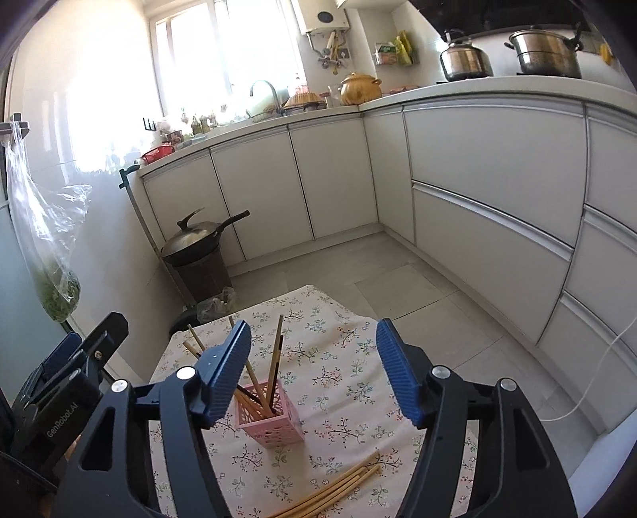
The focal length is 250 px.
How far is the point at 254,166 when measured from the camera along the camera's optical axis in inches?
44.80

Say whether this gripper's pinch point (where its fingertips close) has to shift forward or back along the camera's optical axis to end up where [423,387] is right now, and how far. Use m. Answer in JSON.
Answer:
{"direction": "back", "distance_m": 0.059}

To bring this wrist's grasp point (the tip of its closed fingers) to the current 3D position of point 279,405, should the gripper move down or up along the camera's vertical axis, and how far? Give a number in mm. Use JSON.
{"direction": "down", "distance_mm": 192}

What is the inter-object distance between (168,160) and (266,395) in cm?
117.4

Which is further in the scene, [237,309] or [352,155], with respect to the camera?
[352,155]

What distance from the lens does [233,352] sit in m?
0.093

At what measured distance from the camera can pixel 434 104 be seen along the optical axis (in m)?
0.614

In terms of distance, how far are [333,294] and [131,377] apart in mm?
862

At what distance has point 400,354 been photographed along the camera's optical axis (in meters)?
0.087

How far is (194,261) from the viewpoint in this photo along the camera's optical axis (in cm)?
98.1

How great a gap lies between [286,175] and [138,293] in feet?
2.938

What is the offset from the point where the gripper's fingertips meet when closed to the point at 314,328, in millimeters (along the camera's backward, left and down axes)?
(-414, 2, 109)

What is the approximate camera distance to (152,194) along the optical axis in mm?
1042

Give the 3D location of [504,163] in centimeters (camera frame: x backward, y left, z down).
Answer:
(-46.0, -49.6, -26.2)

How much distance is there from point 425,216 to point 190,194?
3.680 feet

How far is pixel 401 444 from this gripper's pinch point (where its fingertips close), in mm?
313

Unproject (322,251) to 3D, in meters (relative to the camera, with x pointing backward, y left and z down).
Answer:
(-1.456, -0.044, -0.073)

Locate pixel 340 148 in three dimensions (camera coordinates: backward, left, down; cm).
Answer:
(-119.1, -13.4, -60.6)

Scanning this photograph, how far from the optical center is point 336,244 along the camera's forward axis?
4.790 feet

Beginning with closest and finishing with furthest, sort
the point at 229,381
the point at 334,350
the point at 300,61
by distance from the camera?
the point at 229,381 → the point at 334,350 → the point at 300,61

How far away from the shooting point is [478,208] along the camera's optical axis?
62.8 centimetres

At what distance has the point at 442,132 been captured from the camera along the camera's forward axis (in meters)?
0.650

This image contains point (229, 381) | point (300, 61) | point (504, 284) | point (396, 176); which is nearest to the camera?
point (229, 381)

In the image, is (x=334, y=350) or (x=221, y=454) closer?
(x=221, y=454)

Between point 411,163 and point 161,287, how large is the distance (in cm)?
125.7

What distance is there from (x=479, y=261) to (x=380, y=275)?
0.506m

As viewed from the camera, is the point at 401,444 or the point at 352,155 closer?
the point at 401,444
